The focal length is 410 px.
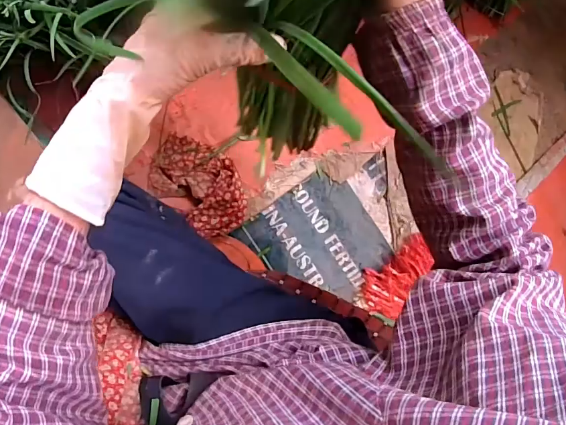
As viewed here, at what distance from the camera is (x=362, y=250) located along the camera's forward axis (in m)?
0.762

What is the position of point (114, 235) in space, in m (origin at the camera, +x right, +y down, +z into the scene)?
(-0.182, 0.026, 0.422)

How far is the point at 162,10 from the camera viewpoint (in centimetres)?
24.4

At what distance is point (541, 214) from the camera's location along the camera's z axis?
759 millimetres

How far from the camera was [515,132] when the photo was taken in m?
0.765

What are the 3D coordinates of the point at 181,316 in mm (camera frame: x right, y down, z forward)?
(-103, 109, 410)

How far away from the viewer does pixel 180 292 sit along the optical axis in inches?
16.43

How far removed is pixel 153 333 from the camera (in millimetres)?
416

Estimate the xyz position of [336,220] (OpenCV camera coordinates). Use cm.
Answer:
(9.9, 1.4, 76.5)

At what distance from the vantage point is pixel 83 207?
226 mm

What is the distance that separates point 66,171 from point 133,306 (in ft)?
0.743

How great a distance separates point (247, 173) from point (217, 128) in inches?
4.40

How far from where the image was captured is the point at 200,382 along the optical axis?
0.368 metres

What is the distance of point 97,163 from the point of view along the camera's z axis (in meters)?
0.224

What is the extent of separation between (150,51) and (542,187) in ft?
2.723
